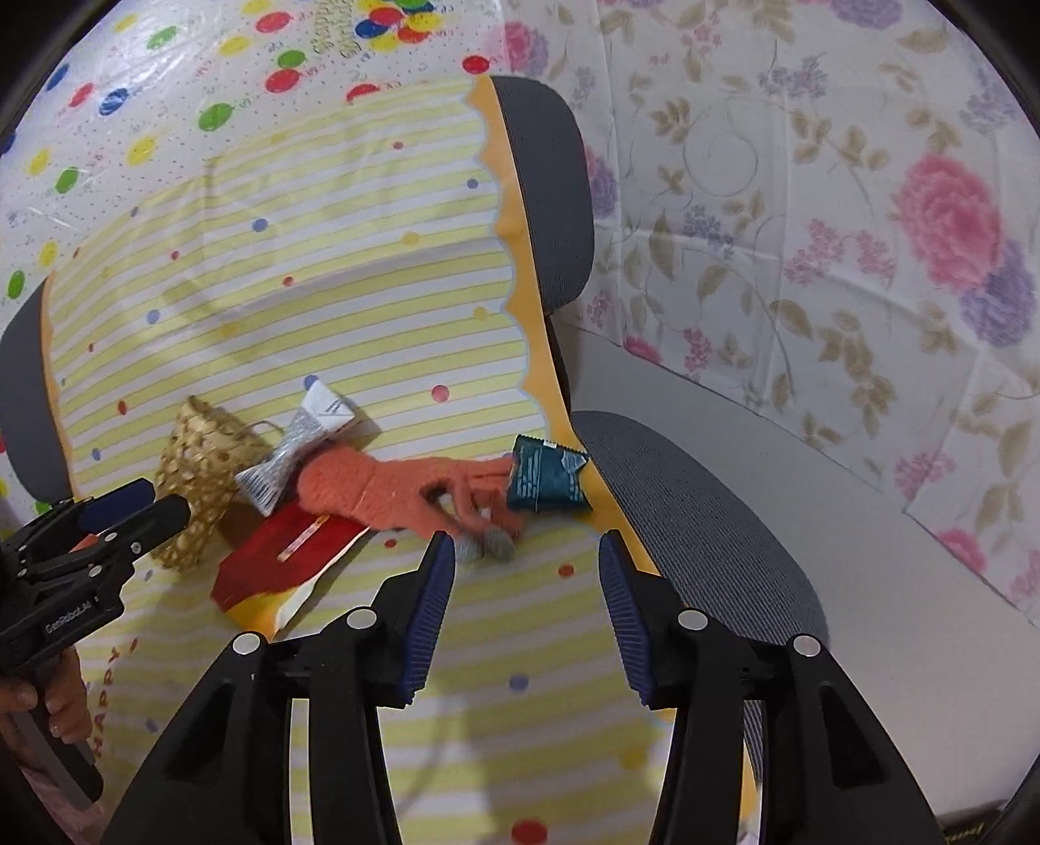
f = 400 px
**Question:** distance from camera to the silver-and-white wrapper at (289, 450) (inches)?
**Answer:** 9.7

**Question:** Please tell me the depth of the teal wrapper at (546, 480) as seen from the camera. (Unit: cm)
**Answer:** 26.1

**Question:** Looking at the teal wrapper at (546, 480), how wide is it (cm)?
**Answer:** 4.6

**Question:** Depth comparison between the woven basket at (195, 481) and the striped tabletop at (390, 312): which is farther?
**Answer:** striped tabletop

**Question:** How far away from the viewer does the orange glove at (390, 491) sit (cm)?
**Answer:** 27.3

